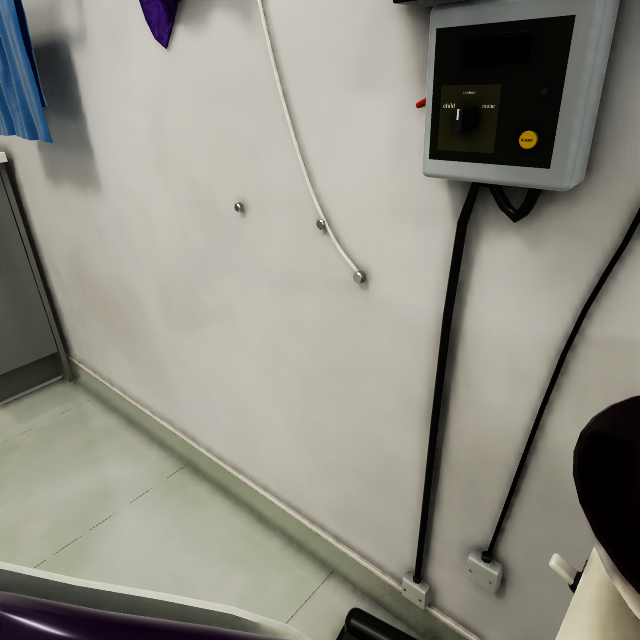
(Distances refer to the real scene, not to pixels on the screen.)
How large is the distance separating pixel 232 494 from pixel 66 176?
103.7cm

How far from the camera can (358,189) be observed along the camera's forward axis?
74.3 centimetres

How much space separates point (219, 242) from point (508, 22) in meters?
0.69

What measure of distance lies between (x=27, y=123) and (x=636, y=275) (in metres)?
1.29

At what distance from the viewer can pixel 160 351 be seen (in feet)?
4.65

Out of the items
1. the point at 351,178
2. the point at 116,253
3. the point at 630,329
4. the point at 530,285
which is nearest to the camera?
the point at 630,329

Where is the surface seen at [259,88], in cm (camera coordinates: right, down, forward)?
(-9.9, -37.9, 79.9)

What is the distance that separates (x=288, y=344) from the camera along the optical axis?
3.289 ft

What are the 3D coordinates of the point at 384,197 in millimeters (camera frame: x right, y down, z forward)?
(95, -180, 718)

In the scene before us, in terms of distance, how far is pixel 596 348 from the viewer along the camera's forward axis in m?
0.60

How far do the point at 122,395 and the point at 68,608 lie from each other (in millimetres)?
1702

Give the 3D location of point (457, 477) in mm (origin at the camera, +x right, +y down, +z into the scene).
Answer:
(234, 268, 829)

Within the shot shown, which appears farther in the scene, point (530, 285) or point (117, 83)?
point (117, 83)

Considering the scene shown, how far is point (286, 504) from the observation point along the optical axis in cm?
125.7

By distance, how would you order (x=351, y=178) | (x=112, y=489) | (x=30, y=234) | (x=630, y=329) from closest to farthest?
(x=630, y=329), (x=351, y=178), (x=112, y=489), (x=30, y=234)

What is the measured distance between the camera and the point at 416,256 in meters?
0.72

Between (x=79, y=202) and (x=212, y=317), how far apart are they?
0.60m

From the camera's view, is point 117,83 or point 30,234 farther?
point 30,234

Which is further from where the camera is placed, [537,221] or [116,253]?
[116,253]

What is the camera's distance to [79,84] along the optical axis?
1.17 m

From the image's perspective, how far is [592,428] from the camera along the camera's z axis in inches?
13.86

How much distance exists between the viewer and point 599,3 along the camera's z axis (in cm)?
42.7

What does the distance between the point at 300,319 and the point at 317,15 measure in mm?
502
